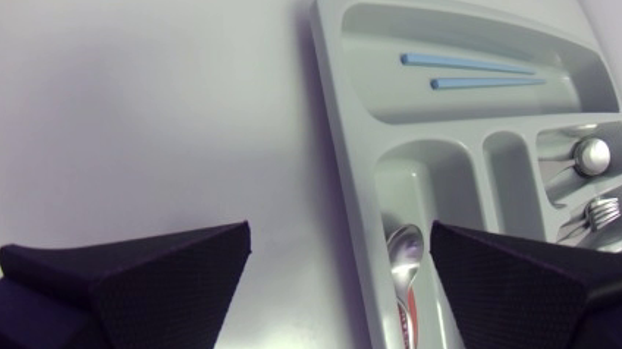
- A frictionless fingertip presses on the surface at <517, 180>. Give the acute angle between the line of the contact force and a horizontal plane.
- about 10 degrees
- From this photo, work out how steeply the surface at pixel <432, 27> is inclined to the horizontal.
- about 85 degrees
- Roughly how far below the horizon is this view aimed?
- about 67 degrees
